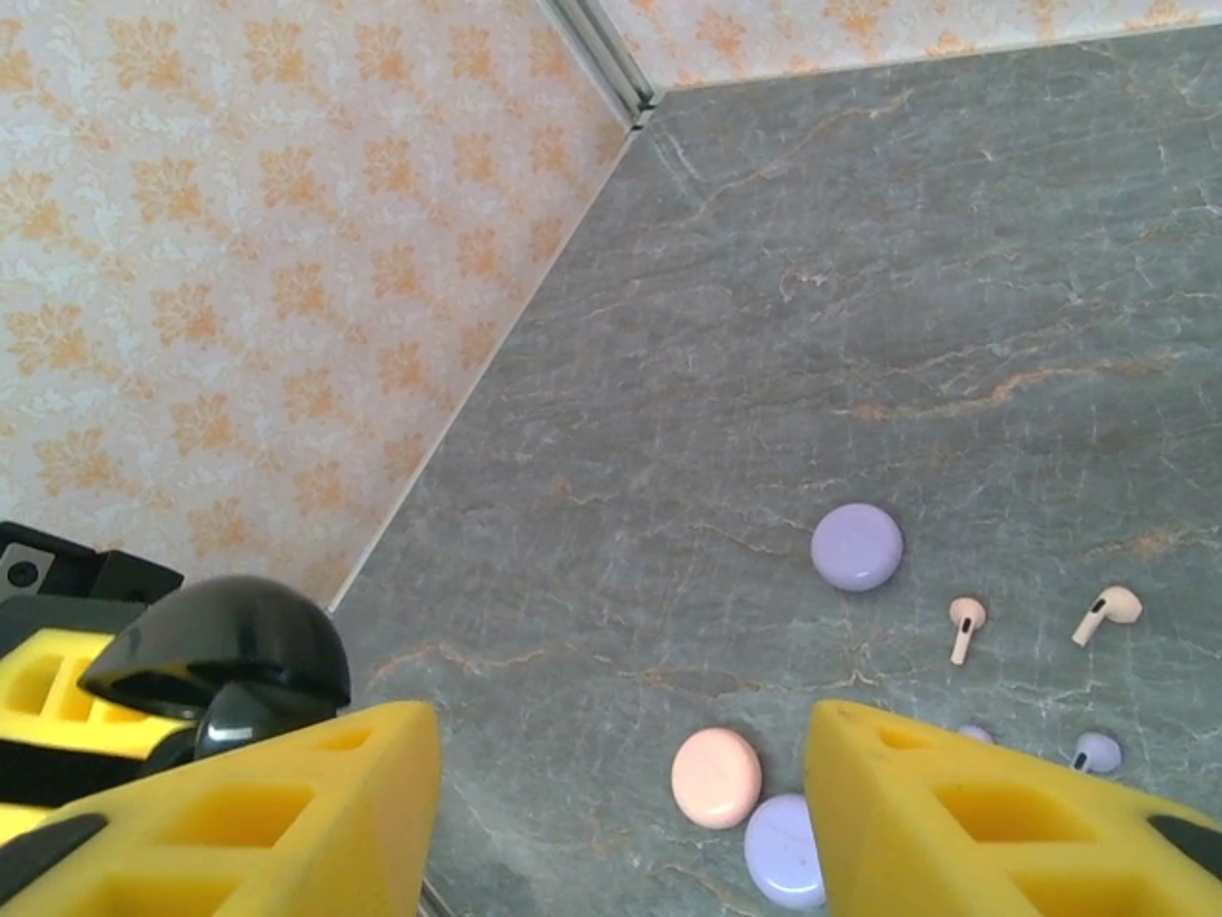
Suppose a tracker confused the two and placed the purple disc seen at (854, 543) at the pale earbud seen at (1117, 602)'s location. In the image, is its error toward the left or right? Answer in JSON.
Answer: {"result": "right"}
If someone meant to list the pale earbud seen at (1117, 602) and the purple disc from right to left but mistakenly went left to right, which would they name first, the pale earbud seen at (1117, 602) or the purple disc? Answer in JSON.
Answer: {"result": "the purple disc"}
